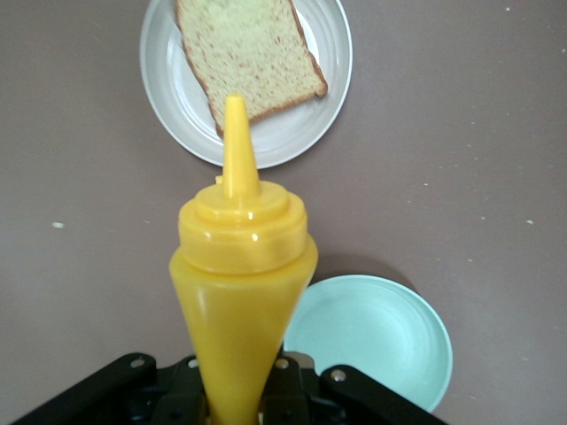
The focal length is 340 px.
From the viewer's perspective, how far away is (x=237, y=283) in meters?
0.091

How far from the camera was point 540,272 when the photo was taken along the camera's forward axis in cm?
35.5

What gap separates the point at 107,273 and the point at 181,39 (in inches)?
10.67

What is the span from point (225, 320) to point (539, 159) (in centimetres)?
36.9

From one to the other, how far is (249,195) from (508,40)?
13.59 inches

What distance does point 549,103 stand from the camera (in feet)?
1.061

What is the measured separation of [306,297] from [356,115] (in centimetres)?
19.6

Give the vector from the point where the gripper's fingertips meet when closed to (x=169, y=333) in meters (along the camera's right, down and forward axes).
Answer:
(-0.128, 0.083, 0.245)

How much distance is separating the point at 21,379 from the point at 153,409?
1.589 feet

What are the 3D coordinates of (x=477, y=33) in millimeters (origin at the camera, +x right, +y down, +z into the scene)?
(179, -169, 317)

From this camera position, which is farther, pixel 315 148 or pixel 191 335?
pixel 315 148

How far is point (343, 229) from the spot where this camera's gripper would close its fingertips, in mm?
218

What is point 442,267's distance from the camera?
1.192ft

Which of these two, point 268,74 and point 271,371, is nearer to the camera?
point 271,371

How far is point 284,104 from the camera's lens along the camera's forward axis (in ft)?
1.066

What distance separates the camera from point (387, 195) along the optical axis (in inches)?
13.92

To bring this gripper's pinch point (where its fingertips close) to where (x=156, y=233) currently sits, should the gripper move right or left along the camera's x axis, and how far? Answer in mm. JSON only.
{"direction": "left", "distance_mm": 135}

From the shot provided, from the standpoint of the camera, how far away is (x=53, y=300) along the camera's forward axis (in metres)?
0.414

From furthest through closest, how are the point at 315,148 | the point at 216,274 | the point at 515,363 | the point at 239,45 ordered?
the point at 515,363
the point at 315,148
the point at 239,45
the point at 216,274

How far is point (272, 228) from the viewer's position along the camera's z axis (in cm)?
9.3

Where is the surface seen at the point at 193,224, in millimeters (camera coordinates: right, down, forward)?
(-25, 3, 94)

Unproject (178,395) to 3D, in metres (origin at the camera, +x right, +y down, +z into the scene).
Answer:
(-0.030, 0.051, 0.096)

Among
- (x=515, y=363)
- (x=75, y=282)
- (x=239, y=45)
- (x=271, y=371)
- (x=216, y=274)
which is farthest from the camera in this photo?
(x=75, y=282)

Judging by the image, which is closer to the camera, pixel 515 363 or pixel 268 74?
pixel 268 74

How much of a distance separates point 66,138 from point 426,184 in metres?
0.387

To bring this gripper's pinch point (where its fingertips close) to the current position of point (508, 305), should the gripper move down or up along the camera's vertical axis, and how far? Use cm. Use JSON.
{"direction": "down", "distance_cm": 3.8}

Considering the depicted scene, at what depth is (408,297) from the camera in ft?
1.159
